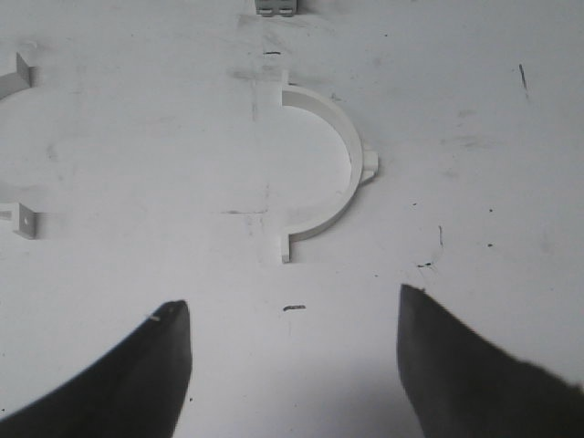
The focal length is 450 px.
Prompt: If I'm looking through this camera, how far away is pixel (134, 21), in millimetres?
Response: 397 mm.

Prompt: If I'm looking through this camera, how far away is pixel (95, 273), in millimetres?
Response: 319 mm.

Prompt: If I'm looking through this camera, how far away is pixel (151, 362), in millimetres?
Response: 88 mm.

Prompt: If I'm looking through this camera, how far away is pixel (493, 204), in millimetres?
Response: 341 mm.

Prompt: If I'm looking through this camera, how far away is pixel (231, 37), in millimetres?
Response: 392 mm.

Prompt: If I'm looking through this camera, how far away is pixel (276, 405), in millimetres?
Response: 291 mm.

